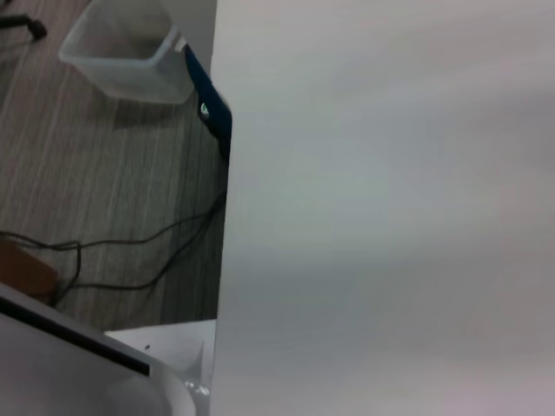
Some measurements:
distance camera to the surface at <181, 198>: 1.33 meters.
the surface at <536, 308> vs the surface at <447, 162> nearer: The surface at <536, 308>.
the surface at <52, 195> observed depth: 1.47 meters.
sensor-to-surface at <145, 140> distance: 1.47 meters.
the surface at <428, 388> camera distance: 0.28 meters.
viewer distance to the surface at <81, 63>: 1.47 meters.
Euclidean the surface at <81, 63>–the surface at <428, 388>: 1.44 meters.
